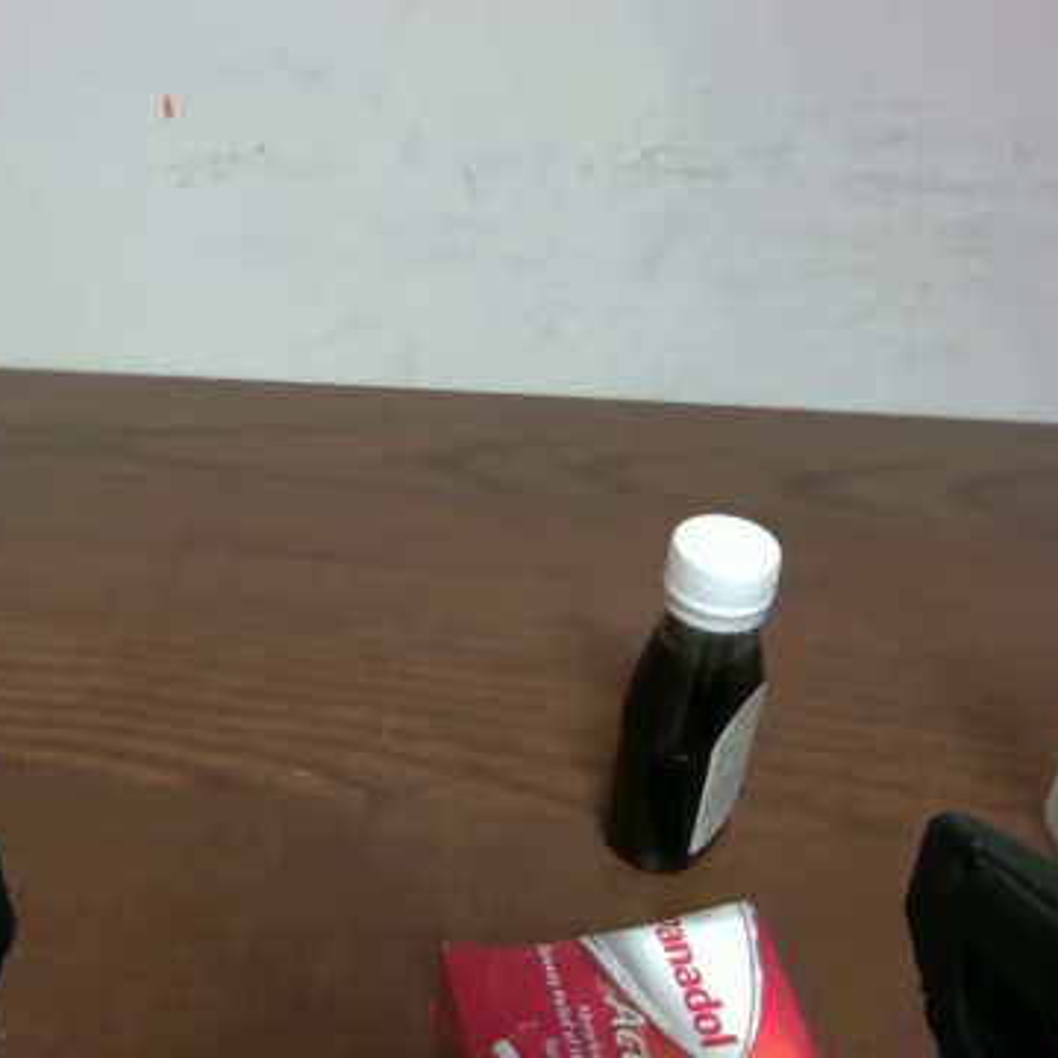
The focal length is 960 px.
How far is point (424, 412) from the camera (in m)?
0.592
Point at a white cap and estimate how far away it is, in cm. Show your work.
Pixel: (724, 571)
Edge pixels: (665, 573), (780, 573)
Span in pixels = 780 − 665 = 115 px
True span ≈ 3.0 cm
Depth = focal length × true span ÷ span in pixels = 960 × 3.0 ÷ 115 = 25.0 cm
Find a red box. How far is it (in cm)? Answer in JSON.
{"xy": [630, 994], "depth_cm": 22.8}
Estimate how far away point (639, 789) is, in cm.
28.7
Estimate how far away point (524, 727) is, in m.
0.357
